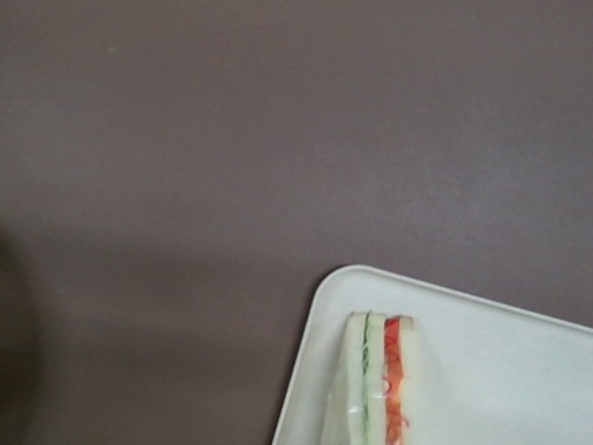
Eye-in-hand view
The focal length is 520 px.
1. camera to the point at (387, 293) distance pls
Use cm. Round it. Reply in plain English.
About 41cm from the camera.
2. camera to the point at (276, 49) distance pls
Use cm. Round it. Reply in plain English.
About 42cm from the camera.
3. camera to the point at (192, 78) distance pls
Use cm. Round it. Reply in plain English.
About 41cm from the camera.
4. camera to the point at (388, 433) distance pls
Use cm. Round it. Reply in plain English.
About 38cm from the camera.
